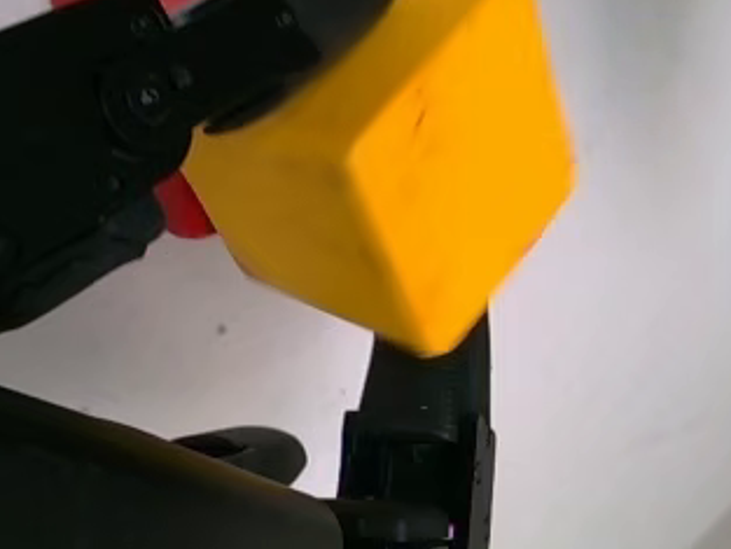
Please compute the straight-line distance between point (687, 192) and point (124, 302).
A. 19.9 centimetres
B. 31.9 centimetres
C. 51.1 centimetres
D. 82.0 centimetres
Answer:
B
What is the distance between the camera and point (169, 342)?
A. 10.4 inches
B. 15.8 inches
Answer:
A
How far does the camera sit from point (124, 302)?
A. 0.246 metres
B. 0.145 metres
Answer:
A
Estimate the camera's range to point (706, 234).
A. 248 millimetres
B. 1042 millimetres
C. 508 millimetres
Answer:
C
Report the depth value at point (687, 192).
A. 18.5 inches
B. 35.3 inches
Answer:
A
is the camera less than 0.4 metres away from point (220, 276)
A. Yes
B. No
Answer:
A
